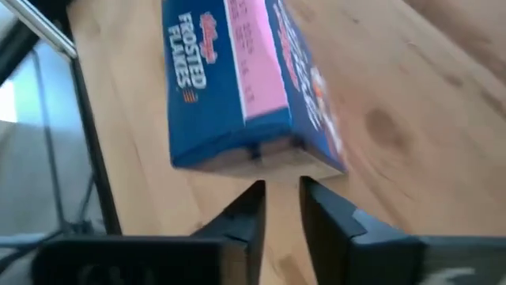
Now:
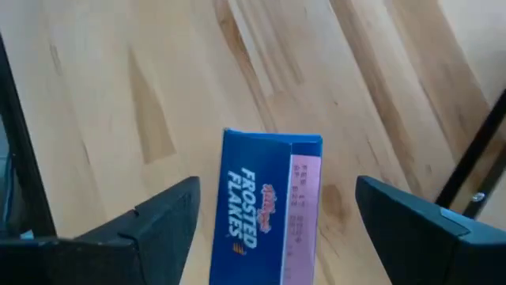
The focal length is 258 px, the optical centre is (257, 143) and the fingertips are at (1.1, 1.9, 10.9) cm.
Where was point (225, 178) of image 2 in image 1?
[167, 37]
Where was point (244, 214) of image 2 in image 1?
[188, 57]
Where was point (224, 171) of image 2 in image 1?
[166, 31]
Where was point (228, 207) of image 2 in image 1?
[173, 61]
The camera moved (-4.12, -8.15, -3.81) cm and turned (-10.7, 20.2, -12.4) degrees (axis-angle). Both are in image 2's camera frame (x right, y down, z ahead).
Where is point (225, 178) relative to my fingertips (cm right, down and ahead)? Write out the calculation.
Same point in image 1: (167, 37)
Lens distortion: small
Without the rotation = (167, 37) rotated by (10.7, -20.2, 12.4) degrees = (68, -93)
Shift in y = -93 - 178 = -271 px
Pixels from centre = -93 - 143 = -236 px
Depth = (focal length * move down - pixels from centre * move ahead) / shift = (258 * (-8.15) - (-236) * (-3.81)) / (-271) = (-2102.7 - 899.16) / (-271) = -3001.86 / (-271) = 11.1 cm
Right of the camera = (x - centre x) * depth / focal length = (225 - 257) * 11.1 / 258 = -1.4 cm
Down from the camera = (y - centre y) * depth / focal length = (178 - 143) * 11.1 / 258 = 1.5 cm
From the fingertips = (right, down, depth) - fingertips = (-1.4, 1.5, 11.1) - (1.1, 1.9, 10.9) = (-2.5, -0.4, 0.2) cm
Between the fingers? maybe
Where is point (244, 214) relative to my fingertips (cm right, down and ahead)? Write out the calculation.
Same point in image 1: (188, 57)
Lens distortion: small
Without the rotation = (188, 57) rotated by (10.7, -20.2, 12.4) degrees = (96, -51)
Shift in y = -51 - 214 = -265 px
Pixels from centre = -51 - 143 = -194 px
Depth = (focal length * move down - pixels from centre * move ahead) / shift = (258 * (-8.15) - (-194) * (-3.81)) / (-265) = (-2102.7 - 739.14) / (-265) = -2841.84 / (-265) = 10.7 cm
Right of the camera = (x - centre x) * depth / focal length = (244 - 257) * 10.7 / 258 = -0.5 cm
Down from the camera = (y - centre y) * depth / focal length = (214 - 143) * 10.7 / 258 = 2.9 cm
From the fingertips = (right, down, depth) - fingertips = (-0.5, 2.9, 10.7) - (1.1, 1.9, 10.9) = (-1.6, 1.0, -0.2) cm
Between the fingers? yes
